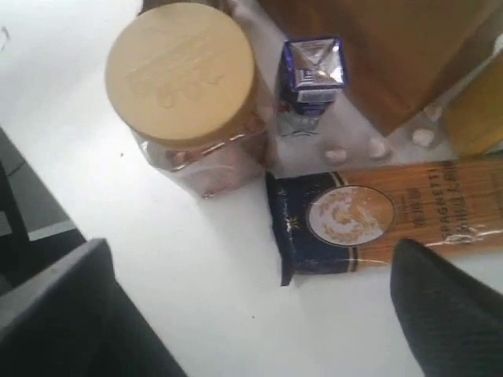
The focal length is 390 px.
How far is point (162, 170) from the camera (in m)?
0.258
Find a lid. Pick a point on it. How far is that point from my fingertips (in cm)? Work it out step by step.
Where the fingertips would meet: at (248, 274), depth ≈ 12.0 cm
Lid: at (181, 72), depth ≈ 23.1 cm
Forward = object depth − fingertip depth = 23.1 − 12.0 = 11.1 cm
Right of the fingertips ≈ -4.1 cm
Down from the fingertips ≈ -9.1 cm
Distance = √(forward² + right² + down²) = √(11.1² + (-4.1)² + (-9.1)²) = 14.9 cm
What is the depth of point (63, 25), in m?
0.447
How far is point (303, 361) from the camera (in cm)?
33.2
